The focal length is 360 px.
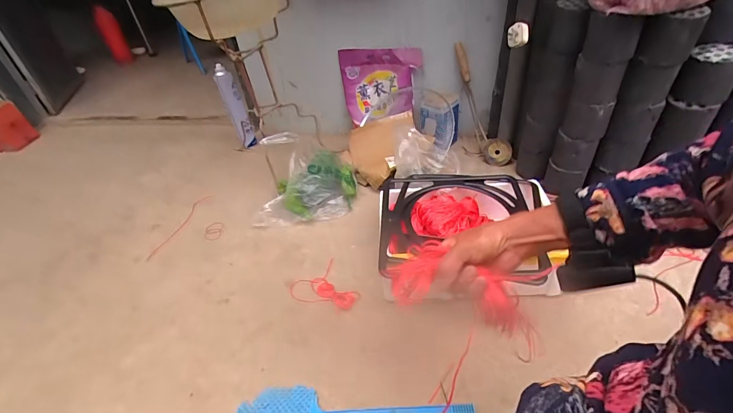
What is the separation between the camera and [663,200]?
347 mm

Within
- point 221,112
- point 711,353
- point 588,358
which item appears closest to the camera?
point 711,353

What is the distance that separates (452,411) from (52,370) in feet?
2.912

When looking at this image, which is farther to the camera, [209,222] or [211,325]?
[209,222]

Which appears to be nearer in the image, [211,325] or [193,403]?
[193,403]

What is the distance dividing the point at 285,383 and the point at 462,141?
1040 millimetres

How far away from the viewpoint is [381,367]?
760 millimetres

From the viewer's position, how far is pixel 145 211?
123.8 centimetres

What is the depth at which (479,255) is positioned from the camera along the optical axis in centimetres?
42.7

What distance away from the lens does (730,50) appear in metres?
0.774

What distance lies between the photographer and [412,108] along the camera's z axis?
1320mm

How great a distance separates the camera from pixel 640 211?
361 mm

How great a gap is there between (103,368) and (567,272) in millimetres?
943

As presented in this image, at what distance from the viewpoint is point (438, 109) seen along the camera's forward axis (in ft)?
4.105

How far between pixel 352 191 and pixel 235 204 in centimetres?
41.4

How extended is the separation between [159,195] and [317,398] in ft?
3.218

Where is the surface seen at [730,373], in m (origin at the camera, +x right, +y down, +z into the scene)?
(0.181, 0.083, 0.177)

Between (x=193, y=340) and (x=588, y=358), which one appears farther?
(x=193, y=340)

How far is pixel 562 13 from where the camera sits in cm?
81.8

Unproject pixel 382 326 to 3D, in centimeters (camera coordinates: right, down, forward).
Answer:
(3.7, 27.4, 81.9)

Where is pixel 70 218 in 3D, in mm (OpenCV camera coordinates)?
(-999, 42, 1209)

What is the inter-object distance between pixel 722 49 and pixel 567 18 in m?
0.335

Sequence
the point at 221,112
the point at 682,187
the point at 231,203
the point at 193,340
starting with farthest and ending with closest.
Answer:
the point at 221,112 > the point at 231,203 > the point at 193,340 > the point at 682,187
